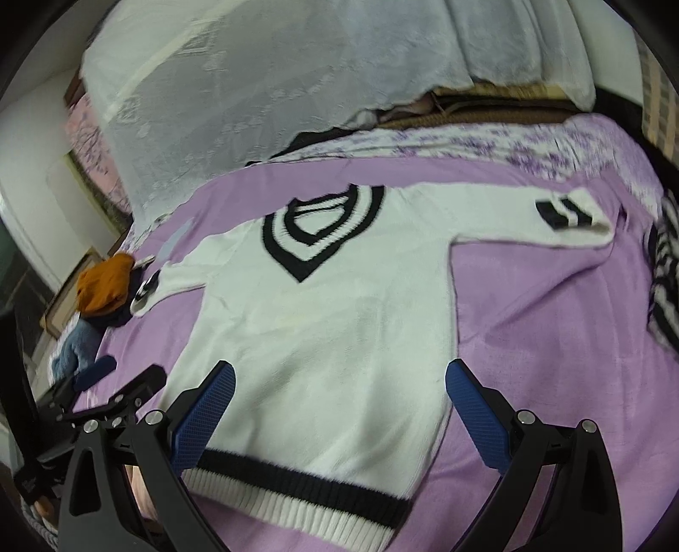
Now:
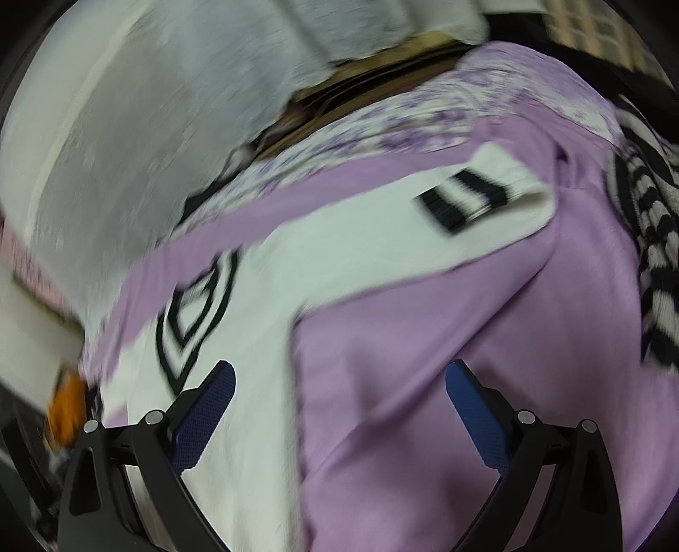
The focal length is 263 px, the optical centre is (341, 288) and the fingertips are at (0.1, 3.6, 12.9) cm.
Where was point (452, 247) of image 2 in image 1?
[554, 236]
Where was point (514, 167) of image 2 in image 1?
[595, 207]
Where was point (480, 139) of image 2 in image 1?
[576, 183]
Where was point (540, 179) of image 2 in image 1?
[608, 219]
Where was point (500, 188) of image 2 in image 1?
[586, 216]
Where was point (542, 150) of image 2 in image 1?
[612, 205]
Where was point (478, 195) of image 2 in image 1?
[573, 214]
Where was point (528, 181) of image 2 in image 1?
[602, 217]
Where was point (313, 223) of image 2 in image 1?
[456, 190]
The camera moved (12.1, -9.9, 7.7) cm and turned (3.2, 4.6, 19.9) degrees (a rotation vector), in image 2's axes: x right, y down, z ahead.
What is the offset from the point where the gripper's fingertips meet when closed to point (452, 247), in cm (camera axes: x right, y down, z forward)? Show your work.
Same point in image 1: (554, 236)
Lens distortion: too large to triangulate
Depth ≈ 18.2 cm
Right of the camera ≈ 8.2 cm
Down from the camera ≈ -3.0 cm
From the fingertips = (right, down, depth) − fingertips = (8.2, -3.0, 18.2) − (0.1, 3.6, 12.9) = (8.1, -6.6, 5.3) cm
Between the fingers? no
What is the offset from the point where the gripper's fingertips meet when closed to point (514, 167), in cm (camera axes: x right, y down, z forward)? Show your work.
Same point in image 1: (595, 207)
Lens distortion: too large to triangulate
Depth ≈ 16.3 cm
Right of the camera ≈ 14.1 cm
Down from the camera ≈ -9.9 cm
From the fingertips = (right, down, depth) − fingertips = (14.1, -9.9, 16.3) − (0.1, 3.6, 12.9) = (14.0, -13.5, 3.4) cm
Between the fingers? no
